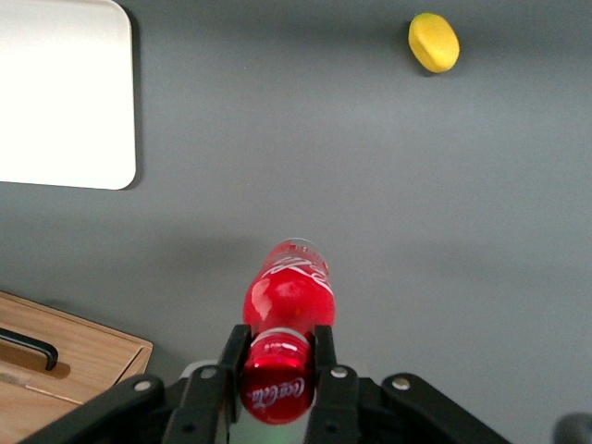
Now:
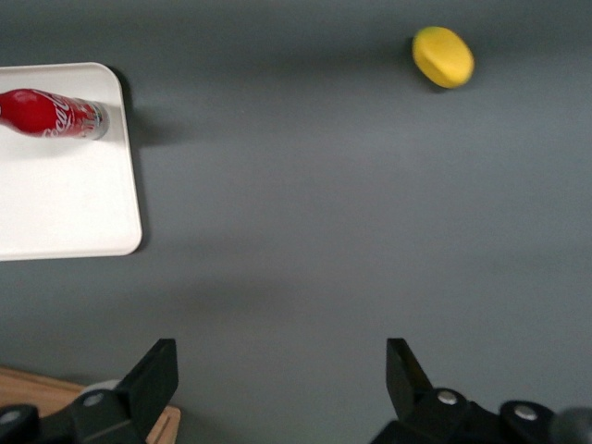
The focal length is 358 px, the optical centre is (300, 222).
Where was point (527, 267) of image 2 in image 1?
[484, 247]
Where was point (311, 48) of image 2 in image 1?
[316, 17]
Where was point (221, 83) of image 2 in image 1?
[228, 38]
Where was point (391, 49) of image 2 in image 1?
[389, 29]
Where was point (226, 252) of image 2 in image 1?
[213, 199]
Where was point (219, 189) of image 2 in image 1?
[214, 138]
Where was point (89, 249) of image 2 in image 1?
[82, 180]
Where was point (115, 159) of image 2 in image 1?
[117, 96]
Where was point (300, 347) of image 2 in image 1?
hidden
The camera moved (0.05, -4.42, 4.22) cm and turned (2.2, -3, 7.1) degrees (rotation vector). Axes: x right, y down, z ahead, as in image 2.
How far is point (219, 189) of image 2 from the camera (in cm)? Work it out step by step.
Same point in image 1: (214, 138)
Lens distortion: small
With the camera's turn undone = (214, 138) rotated by (-2.2, 3, -7.1) degrees = (225, 163)
Shift in y = 163 - 189 = -26 px
Pixels from centre = 163 - 222 = -59 px
Depth = (focal length · move down - pixels from centre · move ahead) / shift = (358 · (-4.42) - (-59) · 4.22) / (-26) = (-1582.36 - (-248.98)) / (-26) = -1333.38 / (-26) = 51.3 cm
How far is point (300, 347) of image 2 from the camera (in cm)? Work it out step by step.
Same point in image 1: hidden, so can't triangulate
Estimated depth ≈ 56.3 cm
